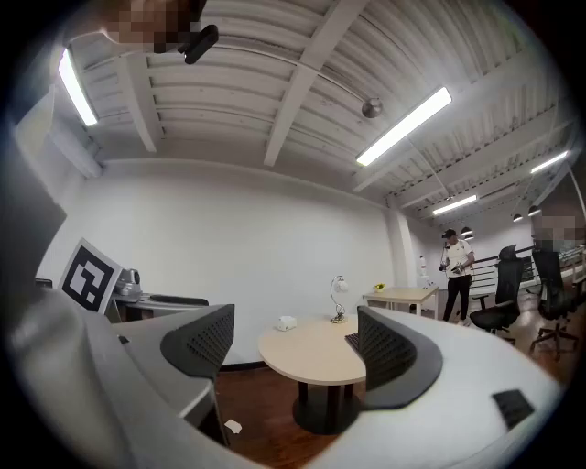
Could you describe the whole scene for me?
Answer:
Two dark, textured gripper fingers reach toward a round, light-topped table with a dark base, where a small lamp and a crumpled white item sit. Behind it are a plain white wall and another light-coloured table, with black office chairs and a person in a white top and dark trousers to the right. Bright strip lights hang under a white beamed ceiling, and a black-and-white square marker stands on the left.
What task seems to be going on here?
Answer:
Possibly picking up the crumpled white item
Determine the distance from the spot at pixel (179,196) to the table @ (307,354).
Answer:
1.92 m
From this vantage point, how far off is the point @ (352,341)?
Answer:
0.68 m
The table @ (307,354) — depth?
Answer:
0.61 m
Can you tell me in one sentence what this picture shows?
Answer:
A fisheye view from a gripper shows a white-walled room with a round table holding a lamp and a crumpled white item, plus office chairs and a standing person off to the right.
